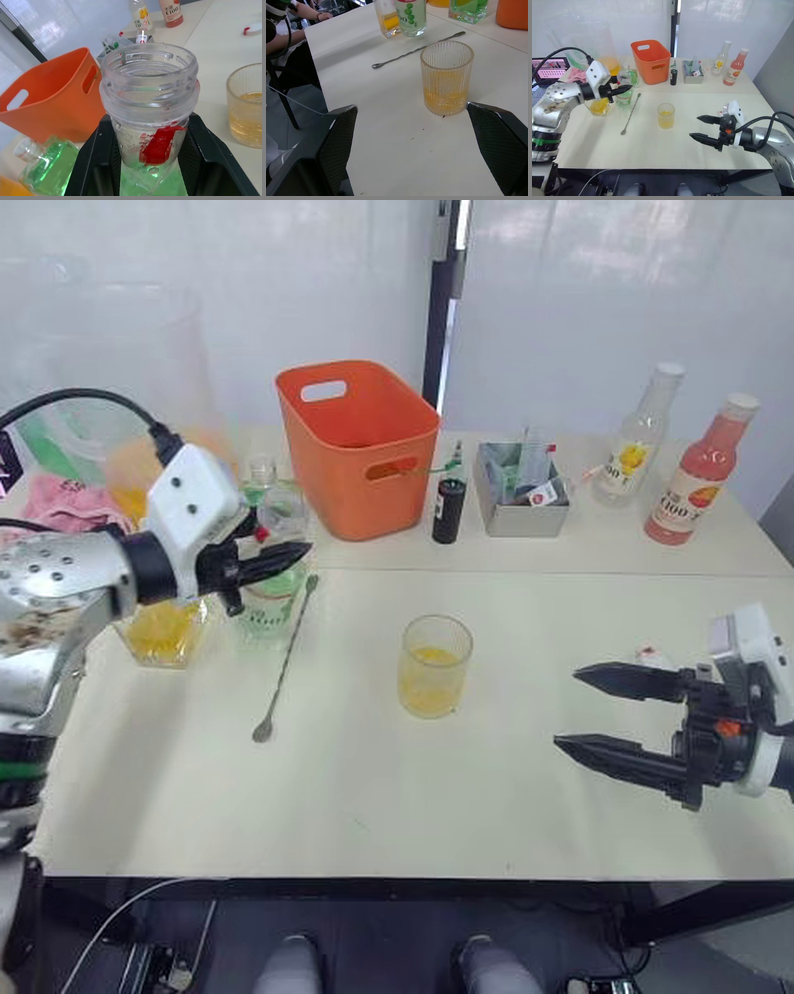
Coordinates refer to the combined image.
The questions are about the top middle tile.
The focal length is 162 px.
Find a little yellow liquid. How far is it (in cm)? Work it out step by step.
Location: (445, 98)
Edge pixels: (424, 95), (466, 92)
Size in the image = sqrt((466 - 424)^2 + (95 - 92)^2) = 42 px
True size: about 6.3 cm
Distance from the camera = focal length * true size / size in the image = 162 * 6.3 / 42 = 24.3 cm
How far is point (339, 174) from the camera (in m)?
0.072
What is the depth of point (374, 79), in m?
0.341
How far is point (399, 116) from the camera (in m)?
0.263
